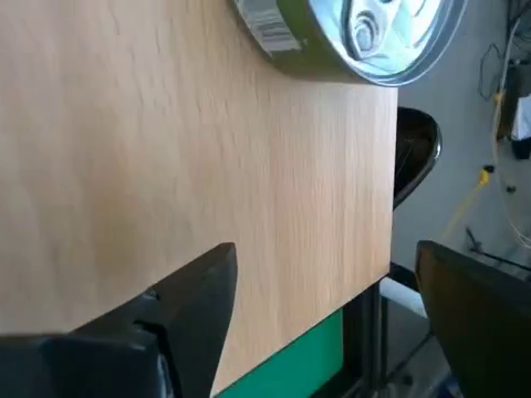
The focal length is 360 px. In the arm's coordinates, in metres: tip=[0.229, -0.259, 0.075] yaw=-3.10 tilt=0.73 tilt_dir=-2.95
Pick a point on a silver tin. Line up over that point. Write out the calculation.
Silver tin: at (378, 28)
Going straight down, the gripper lands at: (252, 228)
Offset right in the image: about 0.024 m
Offset up in the image: about 0.068 m
Image right, in the arm's axes = (cos(yaw), sin(yaw)) = (cos(-3.10), sin(-3.10)) = (-0.999, -0.042)
Image up, in the arm's axes = (-sin(yaw), cos(yaw)) = (0.042, -0.999)
Move = offset right * image right + offset up * image up = 0.024 * (-0.999, -0.042) + 0.068 * (0.042, -0.999) = (-0.021, -0.069) m
Target = tip + move = (0.229, -0.259) + (-0.021, -0.069) = (0.208, -0.328) m
Distance to move = sqrt((-0.021)^2 + (-0.069)^2) = 0.072 m
Lined up before moving (within 0.02 m)? 0.072 >= 0.02, so no
